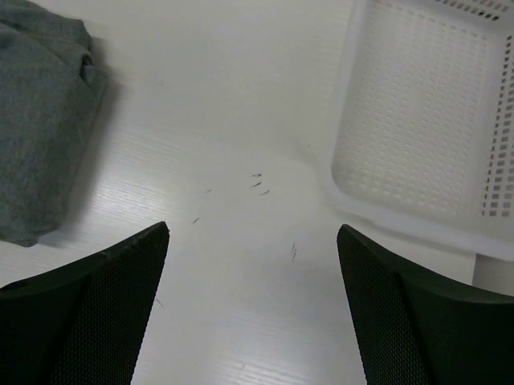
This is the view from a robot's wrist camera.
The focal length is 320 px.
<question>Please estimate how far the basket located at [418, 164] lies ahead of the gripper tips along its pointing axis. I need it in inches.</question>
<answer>Around 7.9 in forward.</answer>
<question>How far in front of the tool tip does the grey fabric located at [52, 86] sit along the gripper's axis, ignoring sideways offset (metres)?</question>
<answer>Estimated 0.182 m.</answer>
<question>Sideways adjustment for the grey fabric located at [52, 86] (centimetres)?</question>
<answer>19.5 cm to the left or so.</answer>
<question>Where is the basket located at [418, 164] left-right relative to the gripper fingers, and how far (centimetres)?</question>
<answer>Just about 20.0 cm to the right.</answer>
